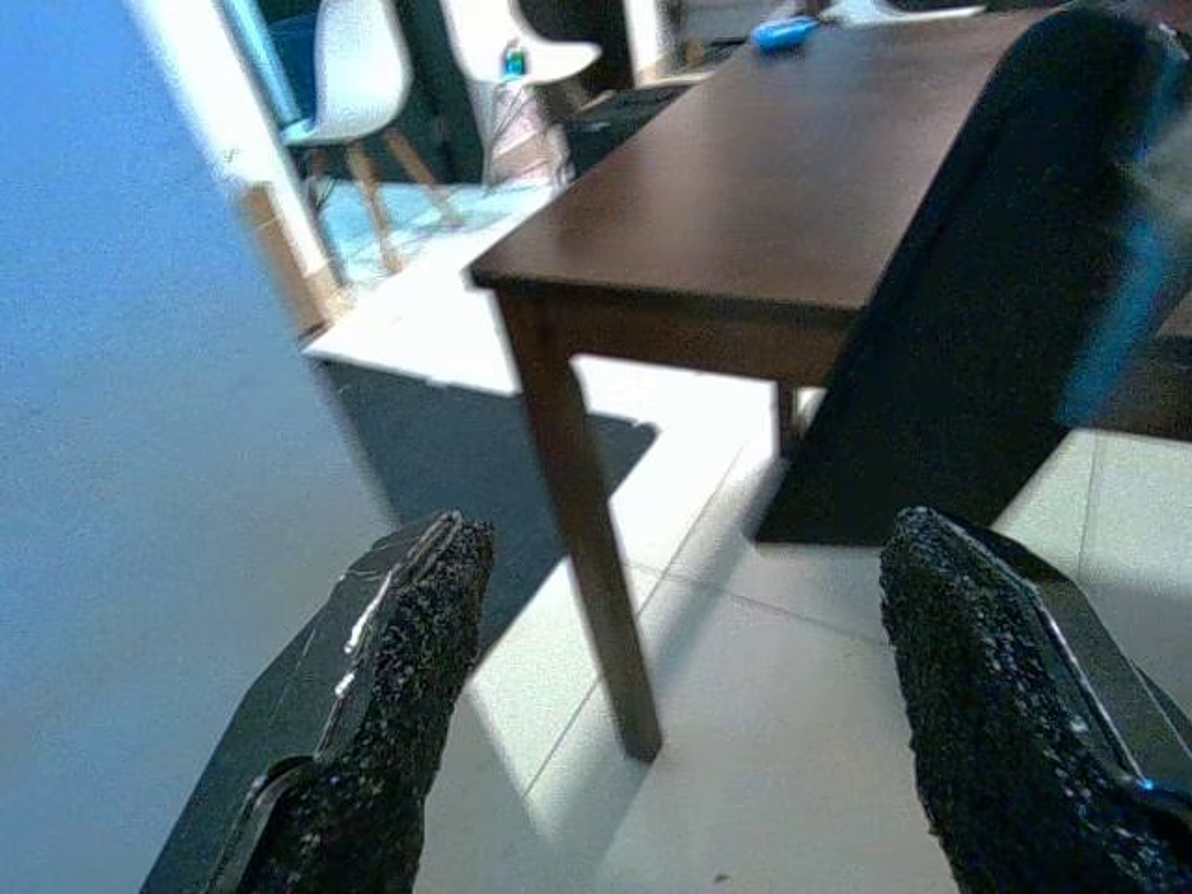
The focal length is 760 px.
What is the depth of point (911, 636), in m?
0.099
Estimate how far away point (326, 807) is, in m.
0.064
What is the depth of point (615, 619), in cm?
74.3
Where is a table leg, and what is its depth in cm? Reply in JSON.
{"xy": [552, 395], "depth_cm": 58.7}
